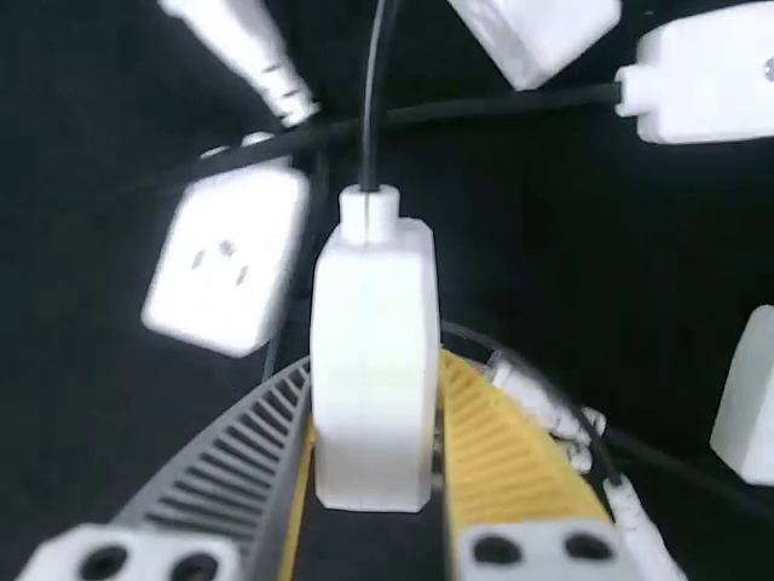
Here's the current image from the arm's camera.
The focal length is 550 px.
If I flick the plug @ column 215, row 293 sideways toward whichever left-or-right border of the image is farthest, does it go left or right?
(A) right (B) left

A

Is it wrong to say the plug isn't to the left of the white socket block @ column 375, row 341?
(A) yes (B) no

A

